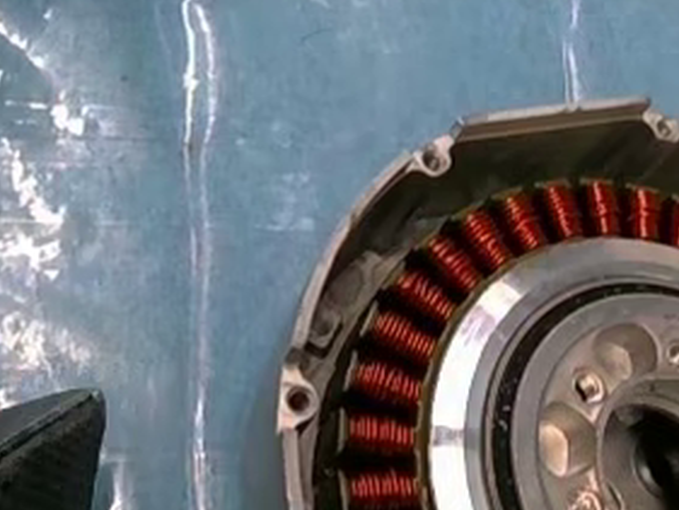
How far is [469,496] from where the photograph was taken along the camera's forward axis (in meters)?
0.098

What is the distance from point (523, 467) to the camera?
100 mm

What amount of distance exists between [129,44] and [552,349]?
8.3cm

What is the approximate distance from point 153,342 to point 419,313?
39 millimetres

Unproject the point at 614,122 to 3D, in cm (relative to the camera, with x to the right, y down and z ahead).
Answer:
(3.5, -1.7, 12.4)

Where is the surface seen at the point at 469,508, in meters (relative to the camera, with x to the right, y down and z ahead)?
(0.013, 0.026, 0.097)

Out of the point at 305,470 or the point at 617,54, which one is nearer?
the point at 305,470

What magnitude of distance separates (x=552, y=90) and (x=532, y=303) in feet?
0.251

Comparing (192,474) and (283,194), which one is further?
(283,194)

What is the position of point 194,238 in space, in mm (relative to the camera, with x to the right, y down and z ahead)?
(-21, -2, 137)

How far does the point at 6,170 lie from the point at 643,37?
0.399 feet

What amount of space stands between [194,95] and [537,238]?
0.062m

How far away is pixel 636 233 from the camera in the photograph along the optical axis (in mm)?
121

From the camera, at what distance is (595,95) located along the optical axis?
0.583ft

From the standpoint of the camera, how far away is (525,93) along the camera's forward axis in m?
0.173

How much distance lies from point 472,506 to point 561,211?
0.039m

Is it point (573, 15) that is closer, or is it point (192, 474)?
point (192, 474)

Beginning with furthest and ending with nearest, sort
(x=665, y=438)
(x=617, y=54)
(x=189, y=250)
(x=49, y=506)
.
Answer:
1. (x=617, y=54)
2. (x=189, y=250)
3. (x=665, y=438)
4. (x=49, y=506)

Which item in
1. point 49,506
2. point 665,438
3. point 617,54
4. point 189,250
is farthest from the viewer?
point 617,54

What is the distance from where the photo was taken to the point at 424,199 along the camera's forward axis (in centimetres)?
12.0

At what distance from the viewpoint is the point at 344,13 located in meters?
0.167

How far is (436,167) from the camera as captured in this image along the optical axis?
11.7cm

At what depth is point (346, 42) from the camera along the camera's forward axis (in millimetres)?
164
